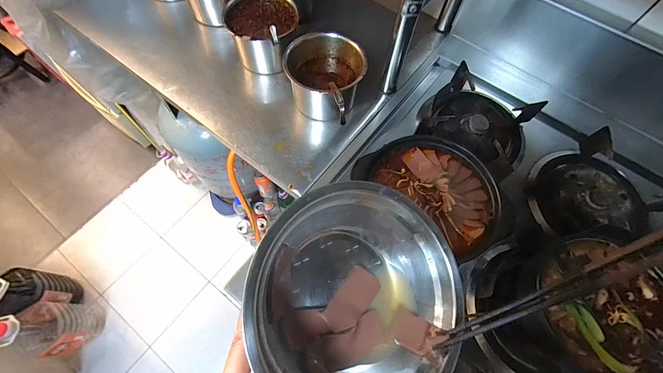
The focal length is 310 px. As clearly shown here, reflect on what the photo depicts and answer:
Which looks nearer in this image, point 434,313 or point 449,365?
point 449,365

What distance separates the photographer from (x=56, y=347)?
3.165 ft

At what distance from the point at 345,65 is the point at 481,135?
310 mm

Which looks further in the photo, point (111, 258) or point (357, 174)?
point (111, 258)

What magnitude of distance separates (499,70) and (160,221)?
4.533 feet

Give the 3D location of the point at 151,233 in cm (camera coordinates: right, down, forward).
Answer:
(-78.5, 20.6, 133.3)

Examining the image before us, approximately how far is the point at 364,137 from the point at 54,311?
1162 millimetres

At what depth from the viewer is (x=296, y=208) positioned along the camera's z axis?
9.71 inches

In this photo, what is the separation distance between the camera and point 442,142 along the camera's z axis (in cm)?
49.1

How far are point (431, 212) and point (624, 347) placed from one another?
25.7cm

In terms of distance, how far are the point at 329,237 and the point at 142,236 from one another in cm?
132.1

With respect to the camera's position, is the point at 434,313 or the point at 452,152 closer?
the point at 434,313

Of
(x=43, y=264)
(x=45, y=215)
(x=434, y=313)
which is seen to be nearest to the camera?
(x=434, y=313)

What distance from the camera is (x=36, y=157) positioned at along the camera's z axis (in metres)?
1.622

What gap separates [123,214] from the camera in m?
1.349

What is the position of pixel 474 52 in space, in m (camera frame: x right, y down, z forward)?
(0.337, -0.315, 0.721)

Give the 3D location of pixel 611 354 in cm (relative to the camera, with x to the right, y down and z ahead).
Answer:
(31.6, 19.0, 34.6)

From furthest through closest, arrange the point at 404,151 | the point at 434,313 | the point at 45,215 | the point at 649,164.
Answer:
the point at 45,215 → the point at 649,164 → the point at 404,151 → the point at 434,313

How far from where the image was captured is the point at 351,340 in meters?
0.286

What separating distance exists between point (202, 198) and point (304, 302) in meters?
1.259

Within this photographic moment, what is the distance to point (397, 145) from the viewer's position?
0.485 meters

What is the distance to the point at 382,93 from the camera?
69.9cm

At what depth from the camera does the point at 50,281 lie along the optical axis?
3.758 feet
